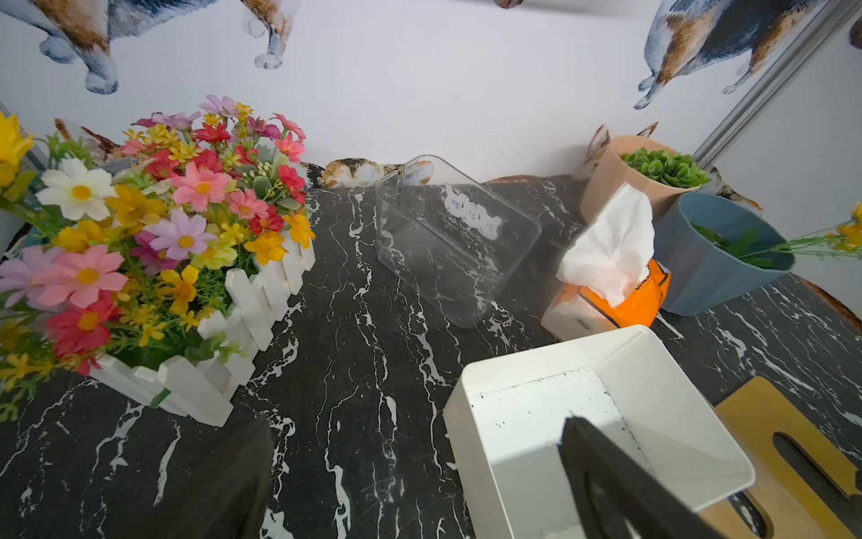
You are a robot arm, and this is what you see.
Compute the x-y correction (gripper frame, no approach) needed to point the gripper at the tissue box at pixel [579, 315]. Move 18.5 centimeters right and 12.2 centimeters down.
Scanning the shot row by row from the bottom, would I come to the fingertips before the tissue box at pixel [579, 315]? Yes.
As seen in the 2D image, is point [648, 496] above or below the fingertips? In the 2D image, point [648, 496] is below the fingertips.
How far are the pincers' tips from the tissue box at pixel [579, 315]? I estimate 31.7 centimeters.
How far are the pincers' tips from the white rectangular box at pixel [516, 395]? I estimate 27.9 centimeters.
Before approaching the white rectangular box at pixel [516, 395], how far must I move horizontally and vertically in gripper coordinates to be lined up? You'd move 10.6 centimeters right and 18.9 centimeters down.
